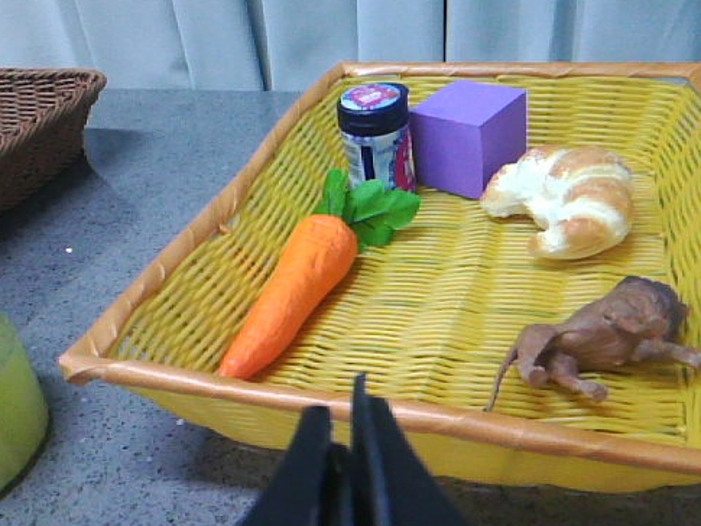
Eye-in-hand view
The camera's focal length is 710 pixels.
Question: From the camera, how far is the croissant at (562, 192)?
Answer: It's 44.2 centimetres away.

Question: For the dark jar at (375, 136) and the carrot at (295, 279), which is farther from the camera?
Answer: The dark jar is more distant.

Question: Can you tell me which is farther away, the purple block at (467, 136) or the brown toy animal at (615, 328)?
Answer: It would be the purple block.

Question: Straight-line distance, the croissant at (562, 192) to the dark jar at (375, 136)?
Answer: approx 12.4 centimetres

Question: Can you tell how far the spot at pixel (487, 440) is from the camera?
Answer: The depth is 24.8 centimetres.

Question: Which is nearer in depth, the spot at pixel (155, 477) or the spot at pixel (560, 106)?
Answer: The spot at pixel (155, 477) is nearer.

